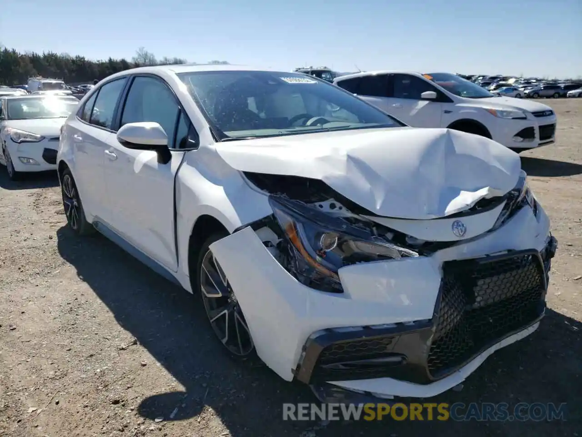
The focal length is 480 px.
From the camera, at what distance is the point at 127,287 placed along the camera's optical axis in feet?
12.8

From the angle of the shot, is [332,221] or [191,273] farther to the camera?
[191,273]

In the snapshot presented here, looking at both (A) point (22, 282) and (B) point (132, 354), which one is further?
(A) point (22, 282)

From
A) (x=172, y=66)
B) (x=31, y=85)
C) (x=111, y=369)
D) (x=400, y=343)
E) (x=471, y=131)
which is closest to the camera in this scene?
(x=400, y=343)

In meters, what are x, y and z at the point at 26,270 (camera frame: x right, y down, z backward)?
(-2.40, 0.47, -4.34)

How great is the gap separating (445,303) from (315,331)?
56 cm

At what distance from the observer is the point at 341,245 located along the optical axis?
2.07 m

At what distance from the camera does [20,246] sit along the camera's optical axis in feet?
16.4

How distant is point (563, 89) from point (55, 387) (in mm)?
52070

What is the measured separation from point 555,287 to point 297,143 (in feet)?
7.73

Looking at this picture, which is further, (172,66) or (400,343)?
(172,66)

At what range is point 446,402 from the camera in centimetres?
242

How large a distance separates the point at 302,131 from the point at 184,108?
2.52ft

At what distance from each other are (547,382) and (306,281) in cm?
151

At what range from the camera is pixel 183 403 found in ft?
8.06

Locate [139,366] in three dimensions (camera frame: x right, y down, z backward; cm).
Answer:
(-89, 87, -281)

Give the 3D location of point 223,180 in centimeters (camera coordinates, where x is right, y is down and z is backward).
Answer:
(-37, -21, -257)

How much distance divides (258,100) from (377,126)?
0.85 meters

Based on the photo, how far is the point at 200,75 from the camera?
11.1 feet

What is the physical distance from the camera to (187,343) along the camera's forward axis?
3012 mm

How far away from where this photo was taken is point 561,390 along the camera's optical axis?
8.11 feet

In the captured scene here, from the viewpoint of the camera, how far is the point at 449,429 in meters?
2.24

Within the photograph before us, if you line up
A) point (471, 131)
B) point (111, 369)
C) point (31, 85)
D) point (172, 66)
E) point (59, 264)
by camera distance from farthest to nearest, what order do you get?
point (31, 85) → point (471, 131) → point (59, 264) → point (172, 66) → point (111, 369)
